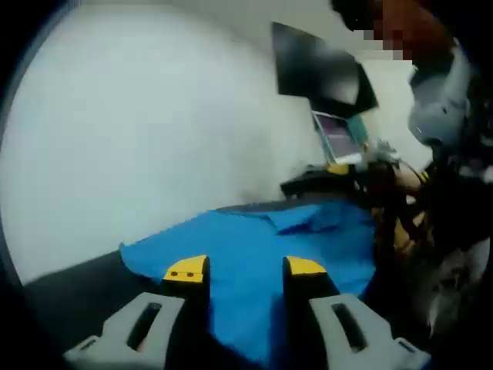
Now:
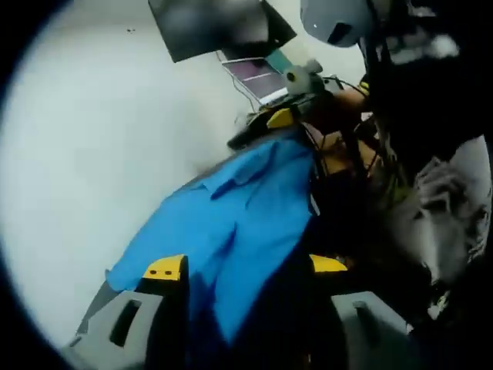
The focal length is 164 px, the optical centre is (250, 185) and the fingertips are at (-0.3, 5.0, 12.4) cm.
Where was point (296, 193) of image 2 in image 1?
[360, 257]
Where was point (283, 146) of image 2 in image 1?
[351, 210]
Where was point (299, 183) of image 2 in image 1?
[362, 249]
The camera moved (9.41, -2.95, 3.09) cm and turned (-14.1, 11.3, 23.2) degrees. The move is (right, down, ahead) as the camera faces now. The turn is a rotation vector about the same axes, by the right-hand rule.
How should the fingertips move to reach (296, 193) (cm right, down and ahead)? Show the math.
Match in image 1: (360, 257)
Lens distortion: too large to triangulate
Depth ≈ 18.2 cm
Right of the camera ≈ 5.3 cm
Down from the camera ≈ 0.9 cm
Offset = (right, down, depth) − fingertips = (5.3, 0.9, 18.2) − (-0.3, 5.0, 12.4) = (5.6, -4.1, 5.8) cm
Between the fingers? no
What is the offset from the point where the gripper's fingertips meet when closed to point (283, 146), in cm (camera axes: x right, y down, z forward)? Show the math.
Match in image 1: (351, 210)
Lens distortion: too large to triangulate
Depth ≈ 29.9 cm
Right of the camera ≈ 6.2 cm
Down from the camera ≈ -7.3 cm
Offset = (right, down, depth) − fingertips = (6.2, -7.3, 29.9) − (-0.3, 5.0, 12.4) = (6.5, -12.3, 17.5) cm
Between the fingers? no
